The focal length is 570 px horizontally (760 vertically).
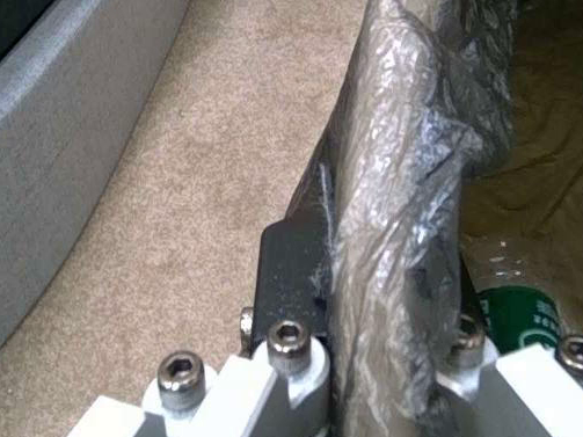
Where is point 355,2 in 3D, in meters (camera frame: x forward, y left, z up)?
(0.871, -0.100, 0.254)

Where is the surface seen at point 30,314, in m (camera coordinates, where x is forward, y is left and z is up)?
(0.572, 0.259, -0.071)

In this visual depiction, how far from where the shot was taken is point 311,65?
0.784 m

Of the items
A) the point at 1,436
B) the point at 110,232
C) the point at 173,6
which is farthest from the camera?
the point at 173,6

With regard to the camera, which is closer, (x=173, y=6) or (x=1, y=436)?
(x=1, y=436)

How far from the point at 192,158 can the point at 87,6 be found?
6.96 inches

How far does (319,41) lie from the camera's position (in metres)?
0.819

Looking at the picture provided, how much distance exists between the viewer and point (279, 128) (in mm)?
710

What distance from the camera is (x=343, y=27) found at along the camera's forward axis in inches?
32.83

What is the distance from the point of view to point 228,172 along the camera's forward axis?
0.671 m

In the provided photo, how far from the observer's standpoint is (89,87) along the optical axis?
606 mm

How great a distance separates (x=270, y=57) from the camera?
2.623ft

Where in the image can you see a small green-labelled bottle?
(522, 312)

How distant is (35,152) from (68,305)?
0.120 metres

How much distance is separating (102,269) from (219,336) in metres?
0.145

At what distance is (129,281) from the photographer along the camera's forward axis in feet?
1.929

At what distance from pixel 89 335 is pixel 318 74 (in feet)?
1.284
